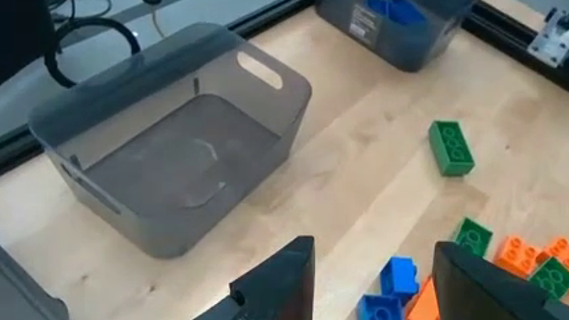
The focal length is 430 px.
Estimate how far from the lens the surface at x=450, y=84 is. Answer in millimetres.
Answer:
Close to 573 millimetres.
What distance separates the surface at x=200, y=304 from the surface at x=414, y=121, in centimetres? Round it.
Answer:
roughly 32 centimetres
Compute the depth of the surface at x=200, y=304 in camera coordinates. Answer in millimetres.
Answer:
About 343 millimetres.
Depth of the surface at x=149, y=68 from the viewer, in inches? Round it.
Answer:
Looks like 16 inches.
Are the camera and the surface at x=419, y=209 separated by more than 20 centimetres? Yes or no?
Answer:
yes
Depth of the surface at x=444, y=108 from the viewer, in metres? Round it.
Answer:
Its depth is about 0.54 metres.
